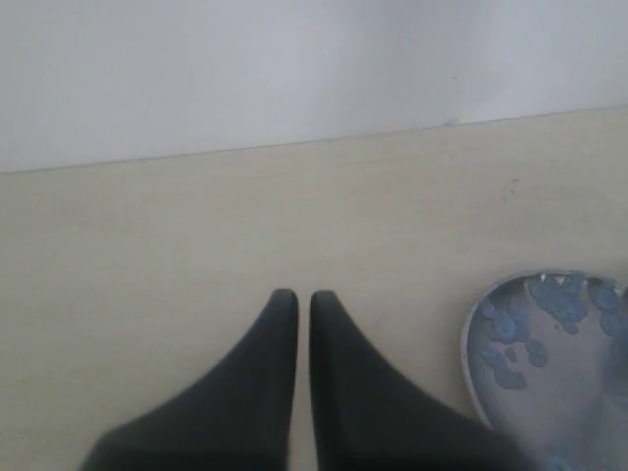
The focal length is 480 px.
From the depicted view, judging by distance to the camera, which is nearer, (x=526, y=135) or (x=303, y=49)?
(x=303, y=49)

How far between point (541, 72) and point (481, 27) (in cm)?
11.4

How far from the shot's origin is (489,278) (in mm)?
428

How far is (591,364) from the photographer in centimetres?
36.0

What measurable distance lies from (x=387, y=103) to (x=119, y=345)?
38.6 centimetres

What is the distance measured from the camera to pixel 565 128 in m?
0.627

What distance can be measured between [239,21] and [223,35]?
0.86 inches

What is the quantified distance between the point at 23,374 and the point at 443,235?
0.367 m

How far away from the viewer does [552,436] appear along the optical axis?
0.319 metres

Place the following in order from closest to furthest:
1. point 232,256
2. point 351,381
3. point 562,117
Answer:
point 351,381 < point 232,256 < point 562,117

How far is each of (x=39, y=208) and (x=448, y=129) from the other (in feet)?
1.572

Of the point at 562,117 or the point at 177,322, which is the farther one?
the point at 562,117

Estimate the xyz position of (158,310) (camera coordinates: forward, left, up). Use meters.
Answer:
(0.394, 0.125, -0.079)

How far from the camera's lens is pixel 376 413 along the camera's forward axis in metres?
0.063

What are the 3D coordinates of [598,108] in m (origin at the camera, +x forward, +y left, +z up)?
(0.651, -0.381, 0.140)

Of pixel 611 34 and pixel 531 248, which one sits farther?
pixel 611 34

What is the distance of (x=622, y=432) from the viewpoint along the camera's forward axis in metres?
0.321

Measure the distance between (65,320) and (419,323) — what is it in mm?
281

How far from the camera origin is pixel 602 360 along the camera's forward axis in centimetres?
36.2

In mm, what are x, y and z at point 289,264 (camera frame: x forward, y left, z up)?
(436, 20, -46)

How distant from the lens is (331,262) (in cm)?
43.8

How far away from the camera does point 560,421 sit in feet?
1.074

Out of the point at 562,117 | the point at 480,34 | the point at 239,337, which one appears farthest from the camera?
the point at 562,117
